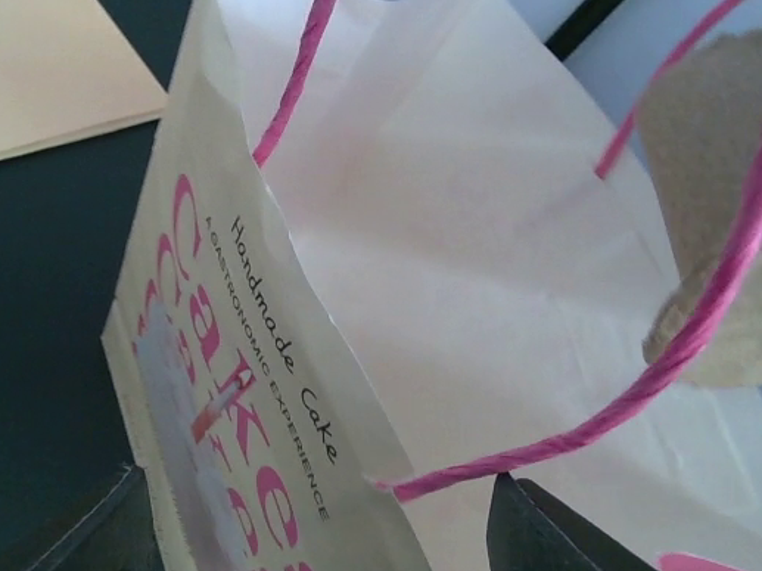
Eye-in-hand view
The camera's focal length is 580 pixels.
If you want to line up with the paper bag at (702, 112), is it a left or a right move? Right
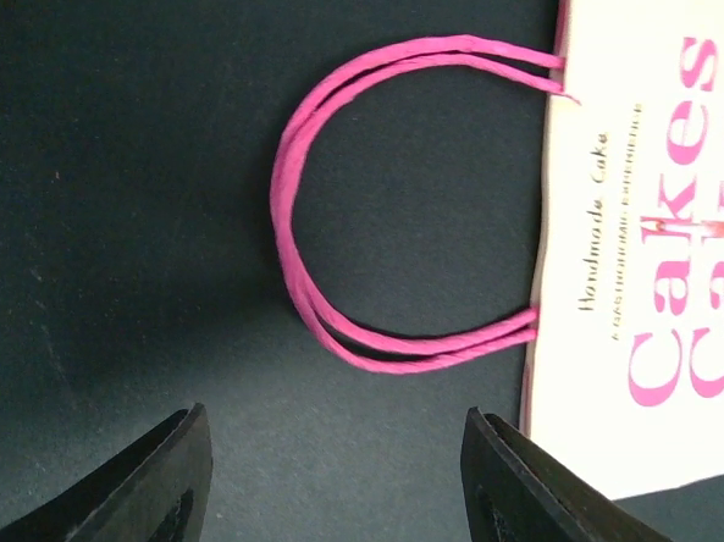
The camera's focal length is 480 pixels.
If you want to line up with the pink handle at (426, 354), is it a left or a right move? Right
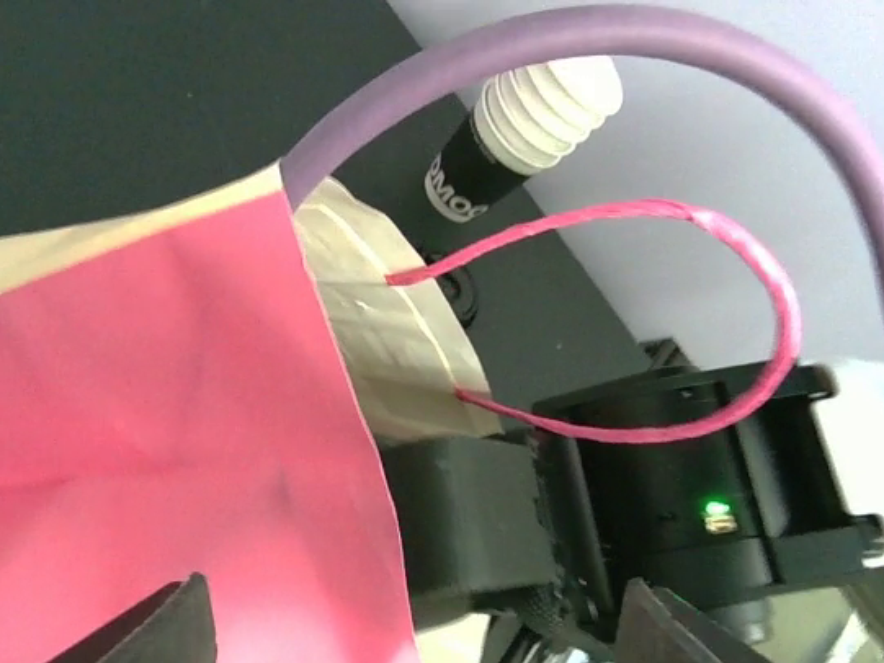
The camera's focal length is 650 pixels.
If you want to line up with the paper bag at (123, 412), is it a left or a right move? Left
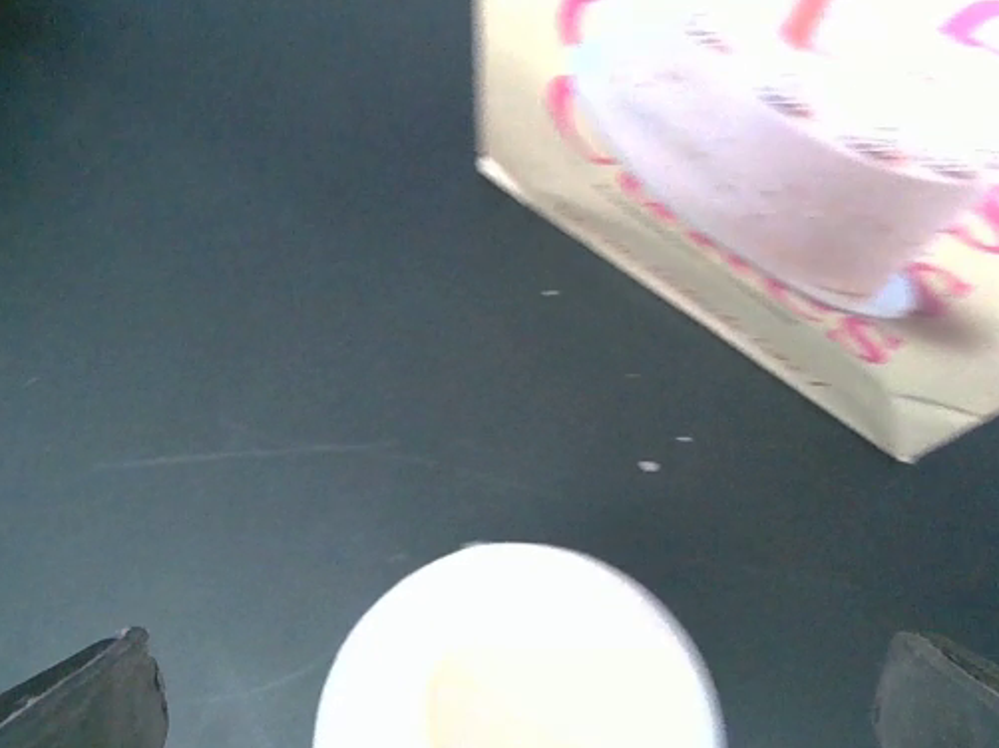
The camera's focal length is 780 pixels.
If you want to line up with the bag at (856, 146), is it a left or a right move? Right
